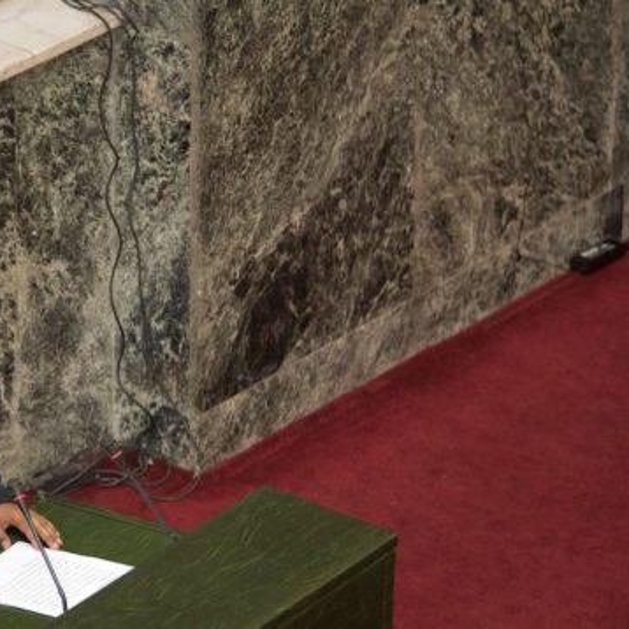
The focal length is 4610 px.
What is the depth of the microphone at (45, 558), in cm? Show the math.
Opposite edges: (15, 486), (67, 612)
Actual size across the line of sight ≈ 25.3 cm
Size in pixels = sqrt((67 - 15)^2 + (612 - 486)^2) = 136 px
Depth = focal length * actual size / size in pixels = 4610 * 25.3 / 136 = 857.6 cm
